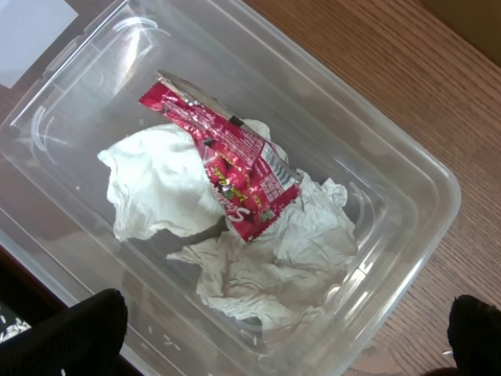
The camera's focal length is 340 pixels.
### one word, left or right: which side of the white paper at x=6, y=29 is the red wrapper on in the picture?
right

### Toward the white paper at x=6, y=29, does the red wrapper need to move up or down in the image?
up

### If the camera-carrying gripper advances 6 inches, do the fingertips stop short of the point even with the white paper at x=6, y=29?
Yes.

